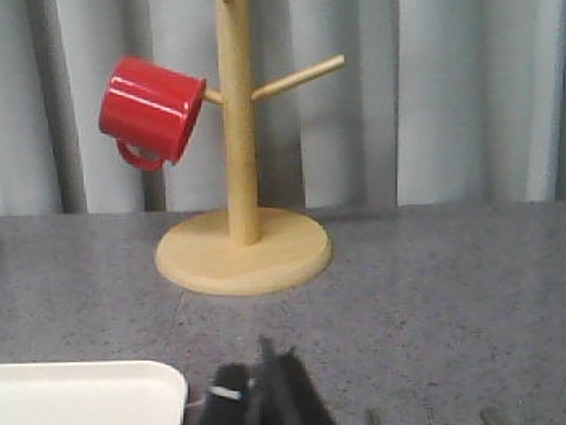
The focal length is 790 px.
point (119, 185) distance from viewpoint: 31 inches.
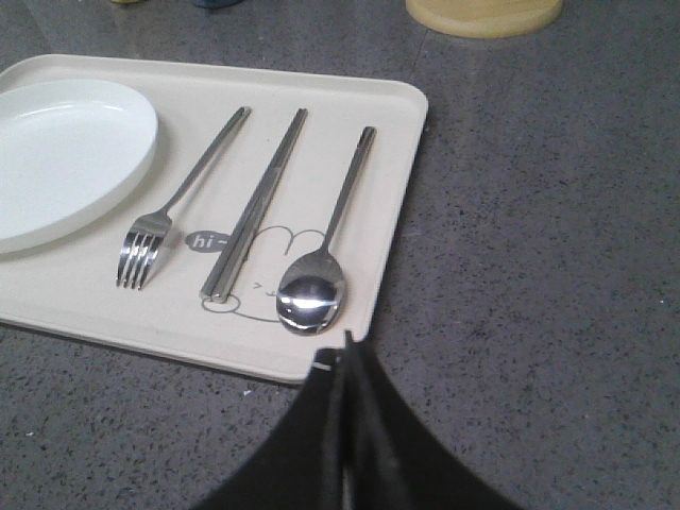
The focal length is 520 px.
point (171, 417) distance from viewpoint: 10 inches.
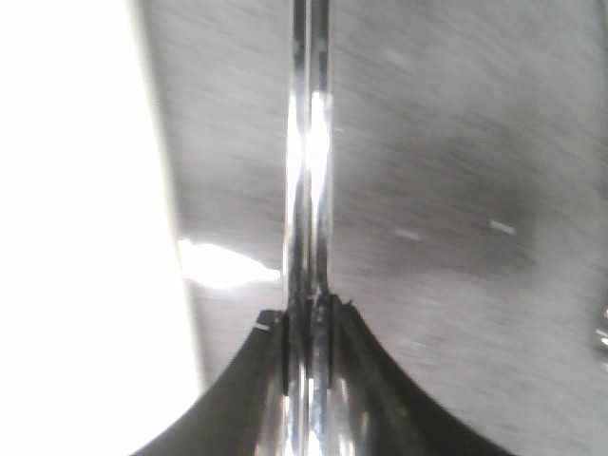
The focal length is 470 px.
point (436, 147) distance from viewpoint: 7 inches.
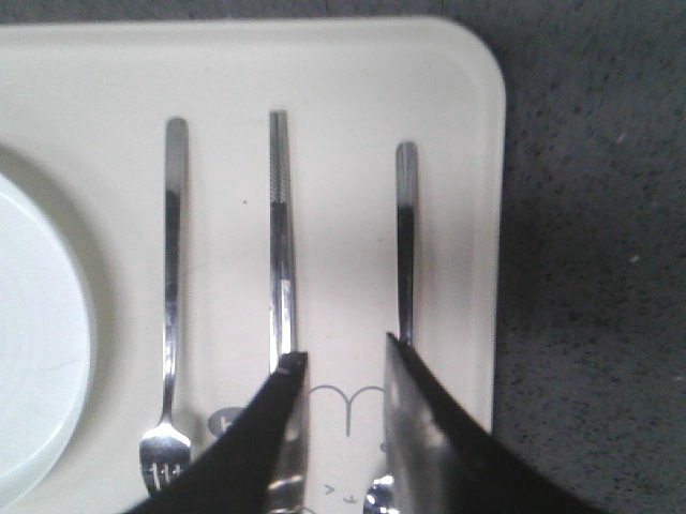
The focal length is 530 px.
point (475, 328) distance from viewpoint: 9 inches.
